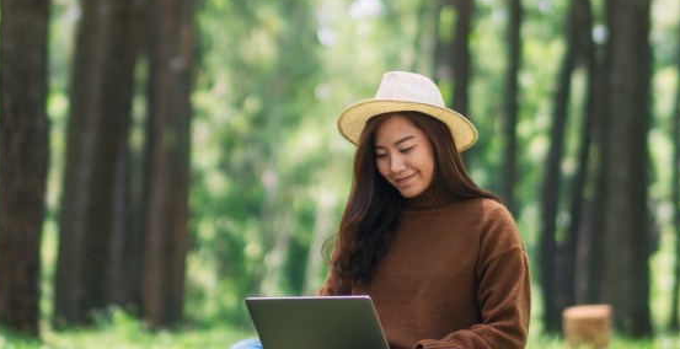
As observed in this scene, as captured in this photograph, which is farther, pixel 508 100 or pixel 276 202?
pixel 276 202

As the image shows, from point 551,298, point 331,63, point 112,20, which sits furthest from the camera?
point 331,63

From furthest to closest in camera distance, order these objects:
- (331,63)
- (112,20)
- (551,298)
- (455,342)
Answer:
1. (331,63)
2. (551,298)
3. (112,20)
4. (455,342)

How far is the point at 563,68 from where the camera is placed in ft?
70.8

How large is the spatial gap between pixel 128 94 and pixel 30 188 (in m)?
4.63

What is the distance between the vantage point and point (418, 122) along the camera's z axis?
6.15 meters

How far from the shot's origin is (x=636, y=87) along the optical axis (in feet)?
53.7

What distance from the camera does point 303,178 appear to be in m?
35.2

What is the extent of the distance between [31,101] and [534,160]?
95.2 feet

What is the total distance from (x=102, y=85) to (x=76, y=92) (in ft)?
4.91

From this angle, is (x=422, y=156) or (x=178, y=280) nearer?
(x=422, y=156)

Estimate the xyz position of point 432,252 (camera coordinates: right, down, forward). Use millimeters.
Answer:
(342, 290, 6090)

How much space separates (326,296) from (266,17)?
26.3 meters

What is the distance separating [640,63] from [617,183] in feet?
4.06

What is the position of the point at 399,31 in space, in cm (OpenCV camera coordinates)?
(121, -293, 3342)

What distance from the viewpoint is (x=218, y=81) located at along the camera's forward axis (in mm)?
32291

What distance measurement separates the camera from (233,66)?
104ft

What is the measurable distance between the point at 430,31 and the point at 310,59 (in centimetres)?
315

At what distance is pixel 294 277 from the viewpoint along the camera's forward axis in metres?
44.1

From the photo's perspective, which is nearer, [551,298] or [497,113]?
[551,298]

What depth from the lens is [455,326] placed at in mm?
6109

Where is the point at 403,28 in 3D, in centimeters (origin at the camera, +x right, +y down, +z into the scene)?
(131, -299, 3354)

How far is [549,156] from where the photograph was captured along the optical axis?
70.1 ft
